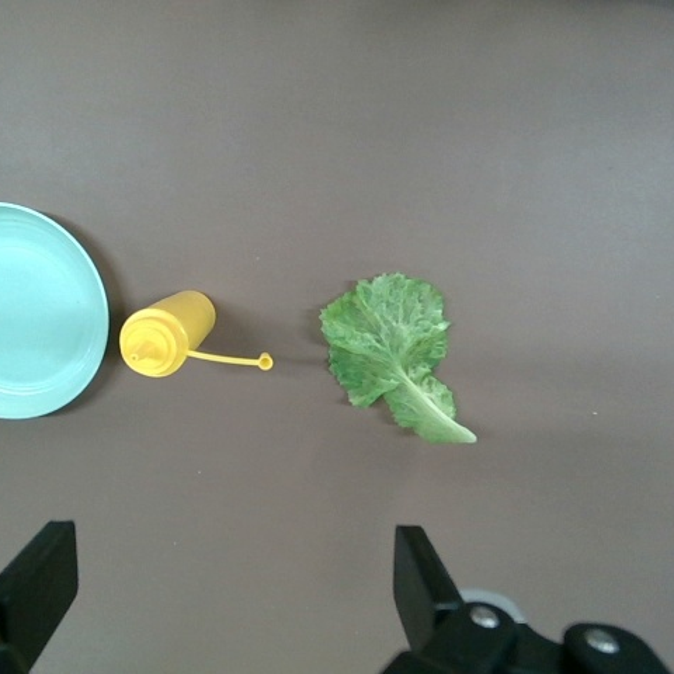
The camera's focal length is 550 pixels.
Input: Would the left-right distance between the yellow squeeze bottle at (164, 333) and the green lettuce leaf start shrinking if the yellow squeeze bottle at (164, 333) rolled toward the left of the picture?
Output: No.
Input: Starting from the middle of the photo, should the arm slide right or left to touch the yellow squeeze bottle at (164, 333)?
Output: Left.
